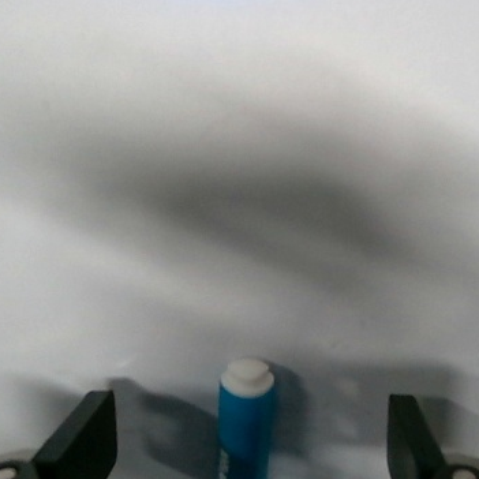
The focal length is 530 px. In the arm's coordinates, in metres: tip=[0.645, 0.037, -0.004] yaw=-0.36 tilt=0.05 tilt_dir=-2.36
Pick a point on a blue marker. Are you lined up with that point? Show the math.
Blue marker: pixel (246, 451)
Going straight down, the gripper lands at: (256, 413)
Error right in the image ≈ -0.003 m
Error up in the image ≈ -0.004 m
Image right, in the arm's axes = (cos(yaw), sin(yaw)) = (cos(-0.36), sin(-0.36)) = (0.936, -0.352)
Image up, in the arm's axes = (-sin(yaw), cos(yaw)) = (0.352, 0.936)
Move = error right · image right + error up · image up = -0.003 · (0.936, -0.352) + (-0.004) · (0.352, 0.936) = (-0.004, -0.003) m
Target = tip + move = (0.645, 0.037) + (-0.004, -0.003) = (0.641, 0.034) m
Length of the move = √((-0.004)² + (-0.003)²) = 0.005 m
Lined up (within 0.02 m)? 0.005 < 0.02, so yes
